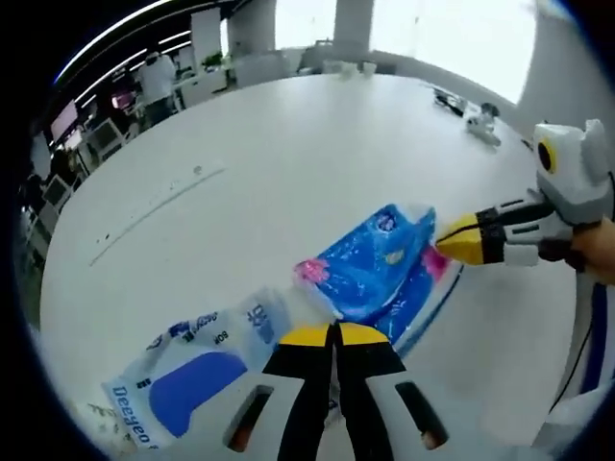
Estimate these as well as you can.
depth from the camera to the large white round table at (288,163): 10 inches
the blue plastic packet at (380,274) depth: 6 inches
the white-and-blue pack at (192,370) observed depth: 4 inches
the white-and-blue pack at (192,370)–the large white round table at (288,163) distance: 10 inches
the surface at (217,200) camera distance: 9 inches
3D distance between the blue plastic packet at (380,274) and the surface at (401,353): 3 inches
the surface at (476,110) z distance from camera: 28 inches
